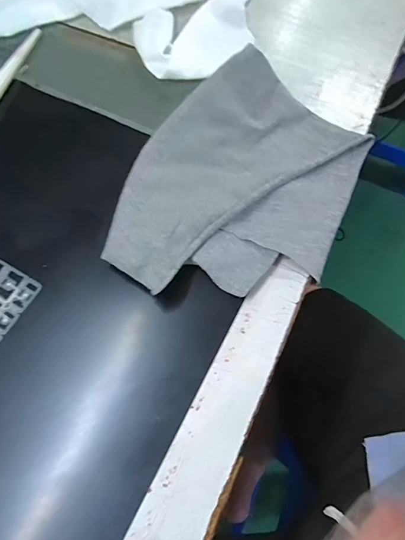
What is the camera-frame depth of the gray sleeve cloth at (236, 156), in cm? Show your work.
Edge pixels: (267, 60), (116, 269)
Actual span across the view: about 17.0 cm
Apparent span = sqrt((267 - 116)^2 + (269 - 60)^2) = 258 px
Focal length: about 380 px
Distance from the camera = focal length * actual span / apparent span = 380 * 17.0 / 258 = 25.0 cm
